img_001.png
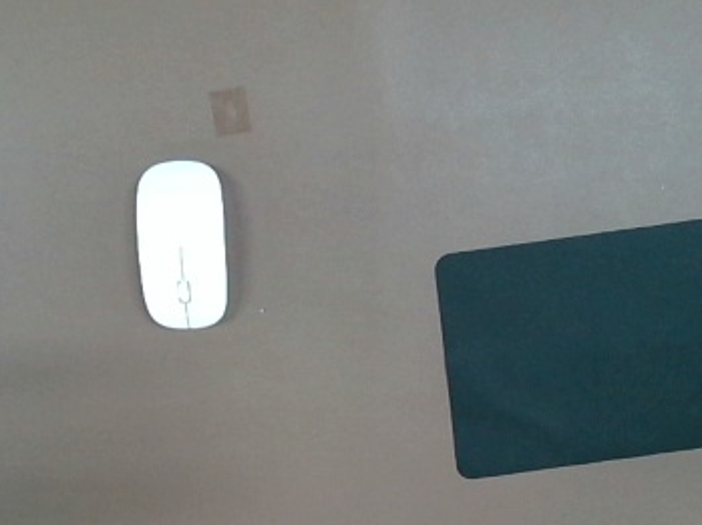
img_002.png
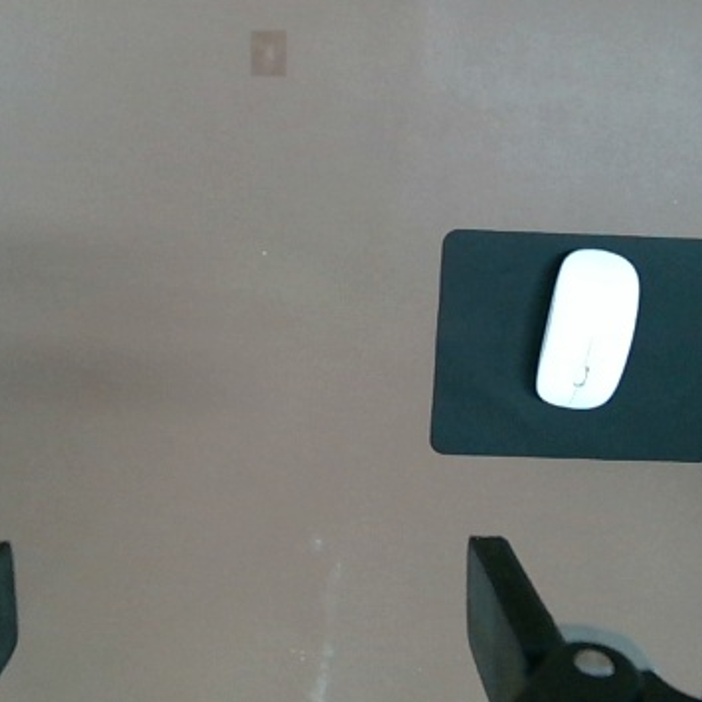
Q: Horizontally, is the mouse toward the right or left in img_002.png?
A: right
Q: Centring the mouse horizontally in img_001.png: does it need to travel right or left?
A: right
